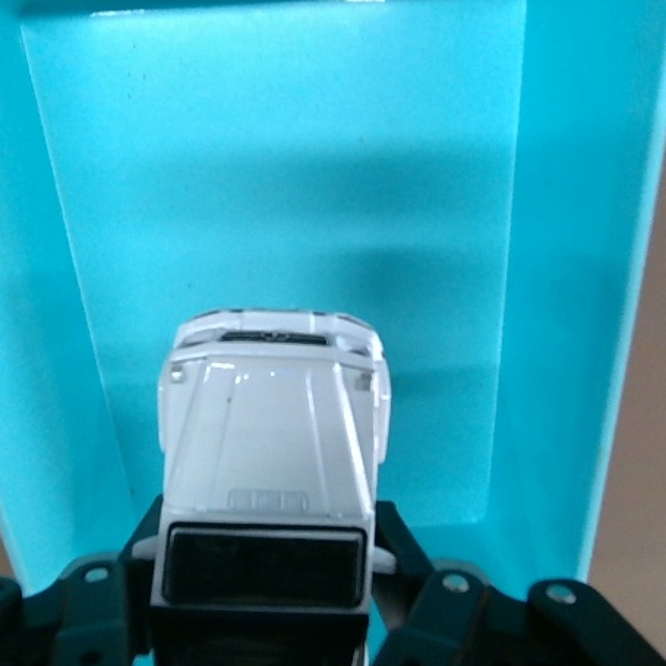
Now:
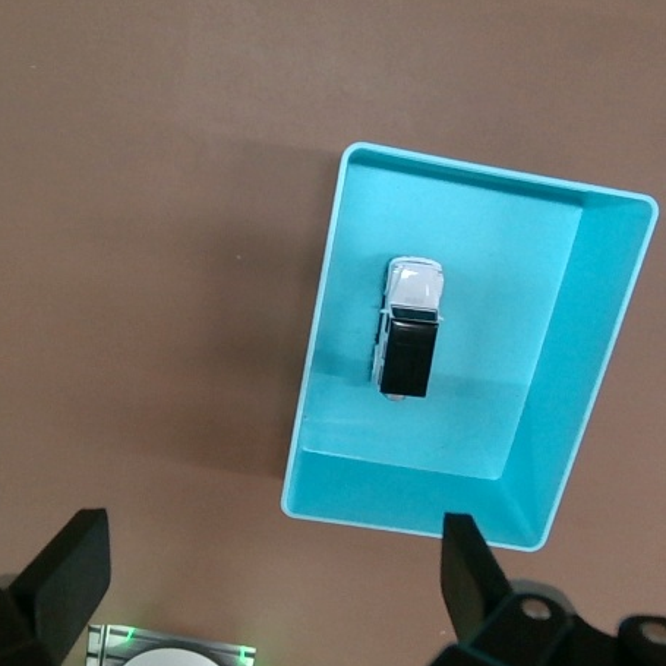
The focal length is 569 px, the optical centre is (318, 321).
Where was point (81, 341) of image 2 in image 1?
out of view
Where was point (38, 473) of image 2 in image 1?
out of view
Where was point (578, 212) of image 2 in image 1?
[521, 2]
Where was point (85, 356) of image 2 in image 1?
out of view
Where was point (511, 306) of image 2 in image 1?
[430, 230]
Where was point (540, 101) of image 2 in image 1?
out of view
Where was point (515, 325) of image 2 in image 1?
[448, 264]
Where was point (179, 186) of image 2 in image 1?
out of view
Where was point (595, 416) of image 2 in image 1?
[630, 388]
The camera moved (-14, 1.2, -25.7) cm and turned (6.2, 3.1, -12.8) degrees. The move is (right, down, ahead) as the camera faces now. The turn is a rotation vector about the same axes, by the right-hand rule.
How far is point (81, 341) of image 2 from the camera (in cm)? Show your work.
Same point in image 1: out of view, so can't triangulate
Depth ~ 55.6 cm
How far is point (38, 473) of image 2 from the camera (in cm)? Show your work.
Same point in image 1: out of view, so can't triangulate
Depth ~ 59.9 cm
